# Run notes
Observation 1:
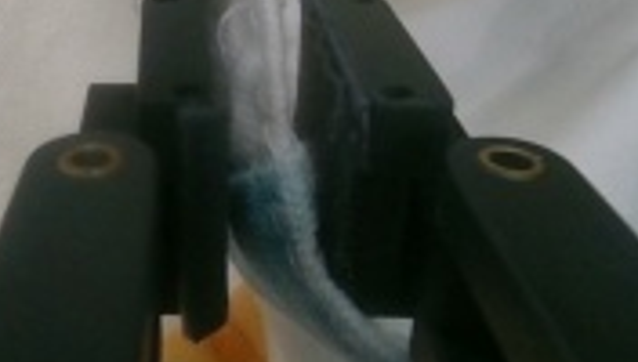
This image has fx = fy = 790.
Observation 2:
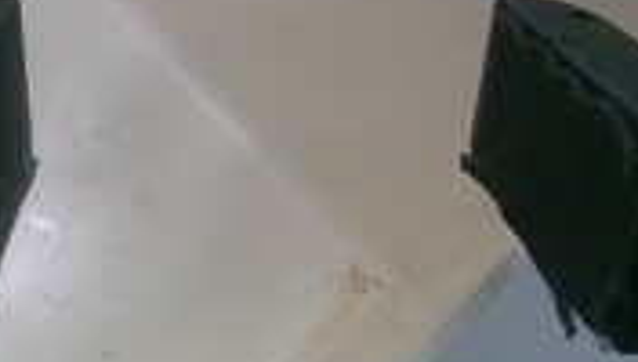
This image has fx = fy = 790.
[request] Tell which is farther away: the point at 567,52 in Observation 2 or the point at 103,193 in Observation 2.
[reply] The point at 103,193 in Observation 2.
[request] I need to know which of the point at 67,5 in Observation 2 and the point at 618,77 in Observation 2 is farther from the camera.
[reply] The point at 67,5 in Observation 2.
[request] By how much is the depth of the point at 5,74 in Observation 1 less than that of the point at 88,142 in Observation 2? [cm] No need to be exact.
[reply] 5 centimeters.
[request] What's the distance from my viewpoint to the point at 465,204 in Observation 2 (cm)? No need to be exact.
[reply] ~17 centimeters.
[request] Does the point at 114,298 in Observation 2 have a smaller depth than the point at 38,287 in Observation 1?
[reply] No.
